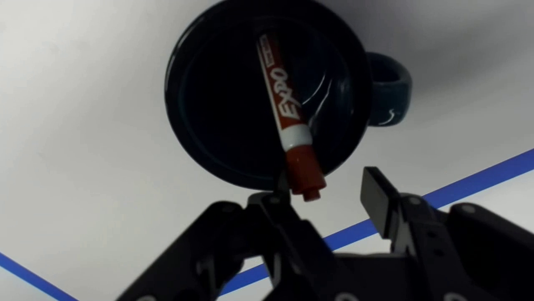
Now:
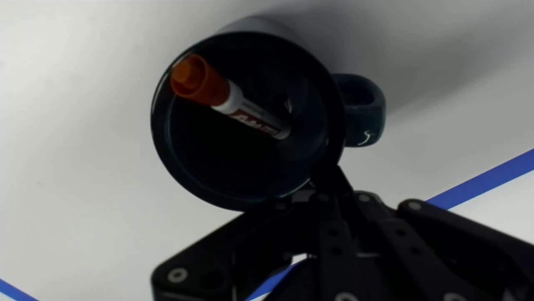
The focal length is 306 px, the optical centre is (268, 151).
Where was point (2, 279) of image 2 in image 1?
[3, 253]
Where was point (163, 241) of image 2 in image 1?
[168, 221]
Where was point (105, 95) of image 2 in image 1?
[114, 66]
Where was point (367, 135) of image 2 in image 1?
[391, 114]
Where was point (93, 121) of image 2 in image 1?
[100, 93]
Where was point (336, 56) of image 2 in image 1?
[359, 32]
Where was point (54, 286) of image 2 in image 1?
[54, 262]
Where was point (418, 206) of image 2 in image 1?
on the gripper
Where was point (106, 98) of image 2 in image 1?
[115, 69]
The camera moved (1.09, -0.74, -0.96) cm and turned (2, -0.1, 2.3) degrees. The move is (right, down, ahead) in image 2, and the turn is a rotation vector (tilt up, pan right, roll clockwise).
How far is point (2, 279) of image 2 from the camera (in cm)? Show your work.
Match in image 1: (3, 253)
Lens distortion: small
Without the rotation = (3, 253) rotated by (-2, 0.1, -2.3) degrees = (5, 276)
Disparity in x = 5 - 2 = 3 px, too small to triangulate
Depth ≈ 36.6 cm
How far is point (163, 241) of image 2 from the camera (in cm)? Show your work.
Match in image 1: (168, 221)
Lens distortion: small
Without the rotation = (168, 221) rotated by (-2, 0.1, -2.3) degrees = (171, 236)
Disparity in x = 171 - 163 = 8 px, too small to triangulate
Depth ≈ 33.0 cm
